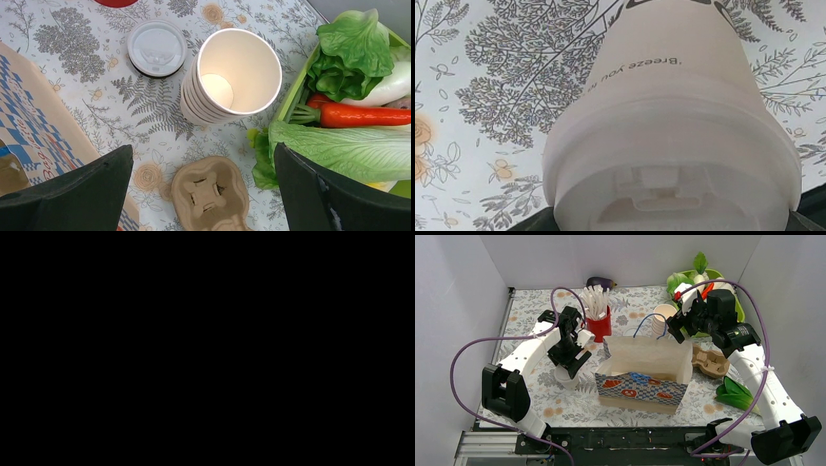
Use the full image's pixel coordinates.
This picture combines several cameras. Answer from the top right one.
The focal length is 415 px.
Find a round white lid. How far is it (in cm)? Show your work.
Location: (673, 217)
Edges: (544, 179), (799, 179)
Size in the image = 799 - 544 = 255 px
Actual size ≈ 8.2 cm
Distance = focal length · actual size / size in the image = 415 · 8.2 / 255 = 13.3 cm
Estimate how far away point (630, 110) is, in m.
0.114
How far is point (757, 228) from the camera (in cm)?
13.8
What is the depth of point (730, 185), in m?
0.120
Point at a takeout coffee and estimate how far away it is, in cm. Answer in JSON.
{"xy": [662, 92], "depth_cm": 11.4}
